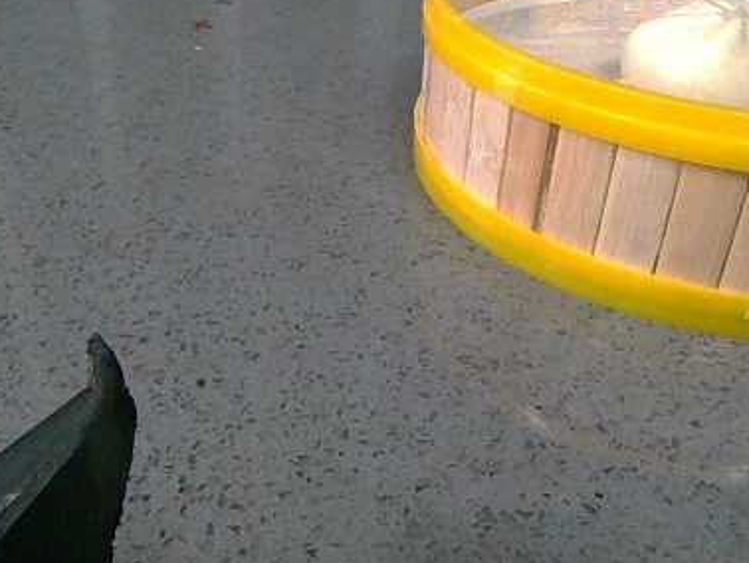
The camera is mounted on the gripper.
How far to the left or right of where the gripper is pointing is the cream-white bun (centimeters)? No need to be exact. That's 11 centimetres right.
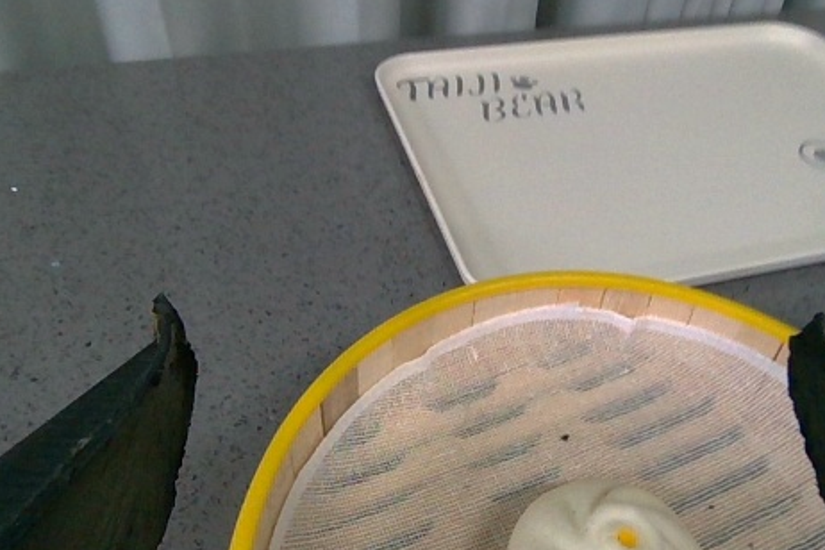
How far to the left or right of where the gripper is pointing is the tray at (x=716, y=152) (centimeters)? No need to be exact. That's 19 centimetres right.
